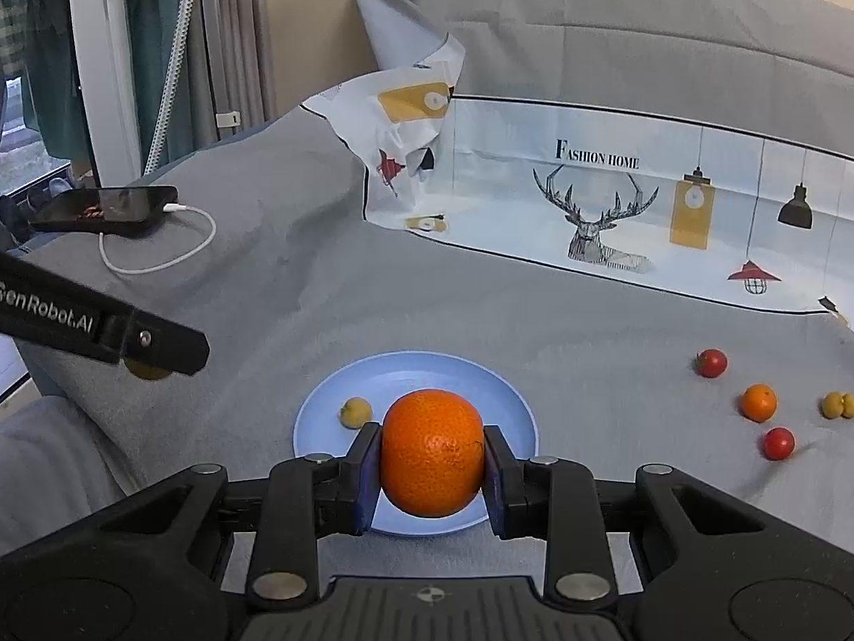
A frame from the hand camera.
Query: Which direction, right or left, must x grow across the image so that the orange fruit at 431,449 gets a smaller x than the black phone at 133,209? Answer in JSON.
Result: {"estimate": "left"}
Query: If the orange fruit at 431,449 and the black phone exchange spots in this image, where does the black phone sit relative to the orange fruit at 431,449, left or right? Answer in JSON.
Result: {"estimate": "right"}
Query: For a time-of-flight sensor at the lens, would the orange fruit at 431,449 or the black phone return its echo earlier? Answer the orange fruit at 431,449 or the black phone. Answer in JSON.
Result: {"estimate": "the orange fruit"}
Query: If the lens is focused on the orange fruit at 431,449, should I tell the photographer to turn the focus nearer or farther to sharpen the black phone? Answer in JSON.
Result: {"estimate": "farther"}
